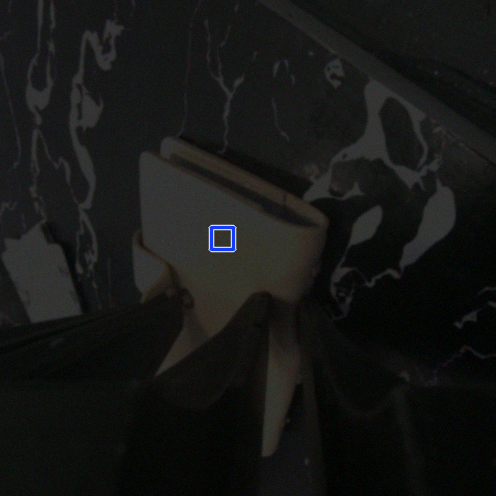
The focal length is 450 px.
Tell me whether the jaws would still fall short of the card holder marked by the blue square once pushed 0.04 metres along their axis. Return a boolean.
false

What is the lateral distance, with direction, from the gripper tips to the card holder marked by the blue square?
Roughly 0.020 metres left for the card holder marked by the blue square.

